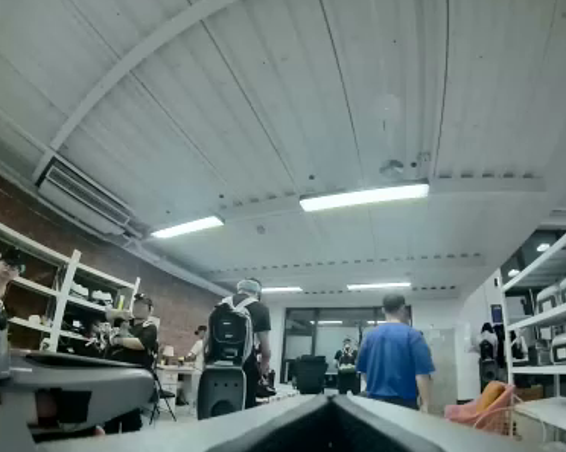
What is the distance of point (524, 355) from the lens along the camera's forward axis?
258.8cm

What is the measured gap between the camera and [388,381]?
3.936ft

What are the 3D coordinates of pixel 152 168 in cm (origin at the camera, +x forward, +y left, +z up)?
(265.9, 151.7, 71.1)

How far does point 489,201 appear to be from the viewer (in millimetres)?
2038

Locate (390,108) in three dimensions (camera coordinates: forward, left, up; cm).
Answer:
(139.7, -66.6, 81.2)

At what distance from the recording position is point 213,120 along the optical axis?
2.061m

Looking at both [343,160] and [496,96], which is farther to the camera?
[343,160]

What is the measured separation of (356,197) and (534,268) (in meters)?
1.685

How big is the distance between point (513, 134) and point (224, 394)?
3.049 meters

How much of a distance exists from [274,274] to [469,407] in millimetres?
4111

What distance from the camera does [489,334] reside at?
3.172m

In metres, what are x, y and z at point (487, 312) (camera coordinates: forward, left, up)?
(3.570, -4.525, -1.734)

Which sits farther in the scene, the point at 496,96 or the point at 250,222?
the point at 250,222

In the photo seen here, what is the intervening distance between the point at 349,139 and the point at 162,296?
13.930ft

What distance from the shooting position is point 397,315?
152.1 centimetres

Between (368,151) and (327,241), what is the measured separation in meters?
1.773

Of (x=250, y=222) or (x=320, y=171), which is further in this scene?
(x=250, y=222)

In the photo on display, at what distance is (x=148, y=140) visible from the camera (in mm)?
2303

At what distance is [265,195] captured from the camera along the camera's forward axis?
2.860 m

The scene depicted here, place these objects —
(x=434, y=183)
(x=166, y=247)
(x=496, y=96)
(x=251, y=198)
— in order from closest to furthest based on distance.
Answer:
(x=496, y=96) → (x=434, y=183) → (x=251, y=198) → (x=166, y=247)

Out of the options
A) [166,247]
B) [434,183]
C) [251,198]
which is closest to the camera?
[434,183]

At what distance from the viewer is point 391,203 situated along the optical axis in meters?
2.521

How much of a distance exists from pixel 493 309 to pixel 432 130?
4.682m
